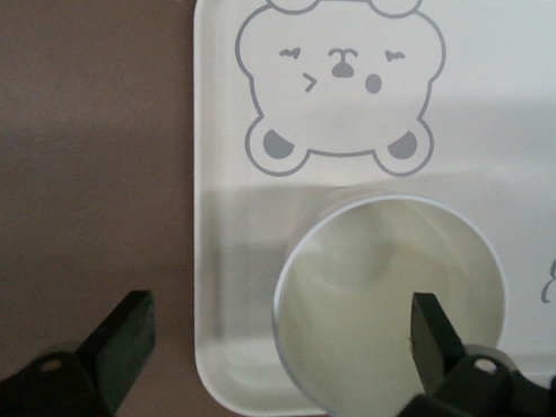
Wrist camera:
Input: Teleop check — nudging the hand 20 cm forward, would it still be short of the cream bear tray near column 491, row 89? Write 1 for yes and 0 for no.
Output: 0
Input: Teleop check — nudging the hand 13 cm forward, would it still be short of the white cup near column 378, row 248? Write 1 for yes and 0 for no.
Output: 0
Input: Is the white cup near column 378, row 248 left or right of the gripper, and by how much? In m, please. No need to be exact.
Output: Right: 0.04 m.
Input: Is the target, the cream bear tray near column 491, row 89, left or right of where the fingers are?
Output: Right.
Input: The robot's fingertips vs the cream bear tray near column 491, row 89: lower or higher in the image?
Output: Lower.
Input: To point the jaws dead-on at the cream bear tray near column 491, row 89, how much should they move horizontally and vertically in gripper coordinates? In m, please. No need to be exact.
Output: Right: 0.10 m; up: 0.09 m.
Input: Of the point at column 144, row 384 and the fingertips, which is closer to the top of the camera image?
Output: The fingertips.
